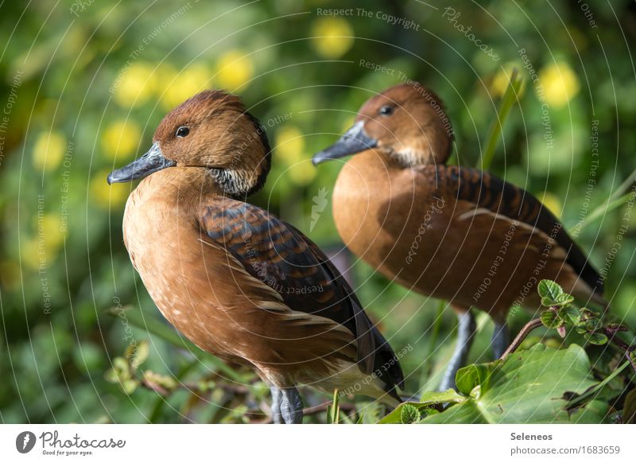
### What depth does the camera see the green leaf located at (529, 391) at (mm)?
788 mm or so.

